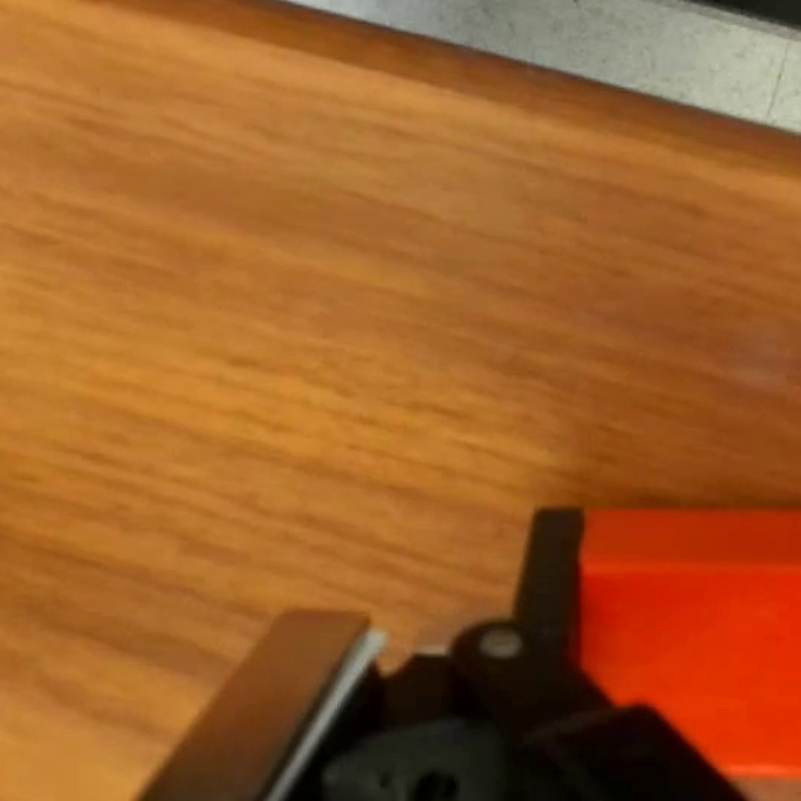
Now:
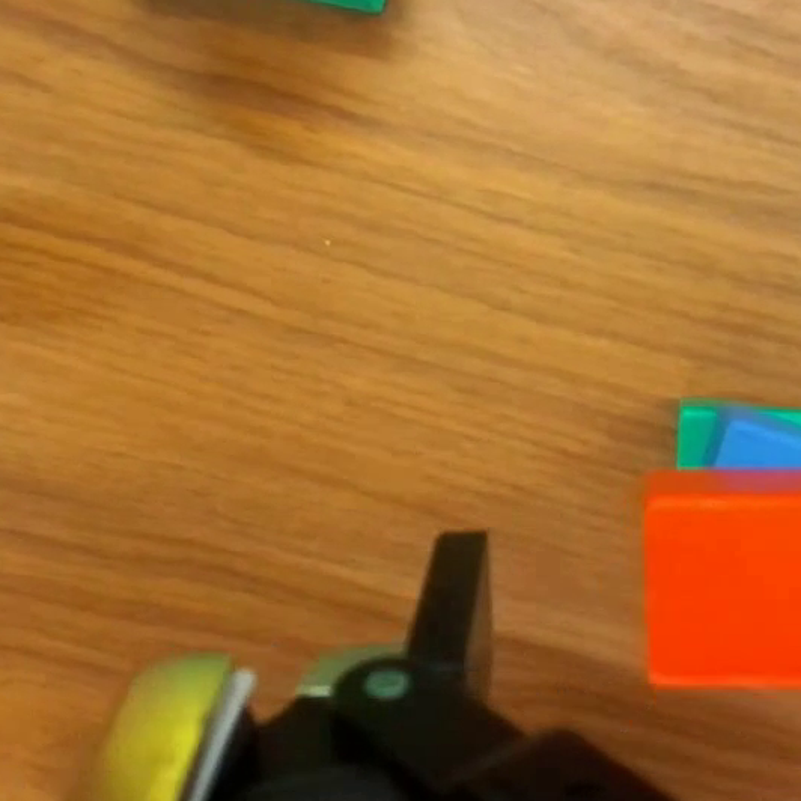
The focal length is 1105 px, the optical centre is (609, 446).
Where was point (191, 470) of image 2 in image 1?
out of view
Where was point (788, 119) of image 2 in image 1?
hidden
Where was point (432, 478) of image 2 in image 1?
out of view
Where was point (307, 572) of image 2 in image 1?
out of view
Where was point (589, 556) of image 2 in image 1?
out of view
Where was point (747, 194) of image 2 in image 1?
out of view
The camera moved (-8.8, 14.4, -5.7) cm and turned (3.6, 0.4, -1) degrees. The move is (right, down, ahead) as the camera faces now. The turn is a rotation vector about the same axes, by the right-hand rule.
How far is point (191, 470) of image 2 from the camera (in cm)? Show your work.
In image 1: out of view, so can't triangulate
Depth by eye ≈ 26.2 cm
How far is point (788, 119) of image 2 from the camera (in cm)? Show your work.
In image 1: hidden, so can't triangulate
Depth by eye ≈ 24.2 cm
